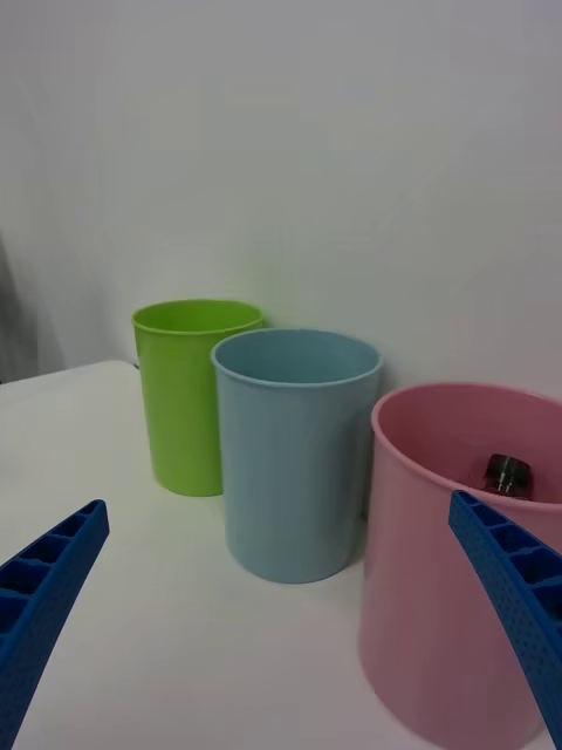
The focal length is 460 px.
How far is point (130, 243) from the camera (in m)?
0.883
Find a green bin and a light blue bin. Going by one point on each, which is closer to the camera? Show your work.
Green bin: at (175, 349), depth ≈ 51.3 cm
Light blue bin: at (295, 428), depth ≈ 39.2 cm
Depths: 39.2 < 51.3
Answer: light blue bin
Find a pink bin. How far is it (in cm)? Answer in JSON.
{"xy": [427, 636], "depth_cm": 30.0}
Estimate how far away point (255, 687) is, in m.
0.365
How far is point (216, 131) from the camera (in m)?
0.608
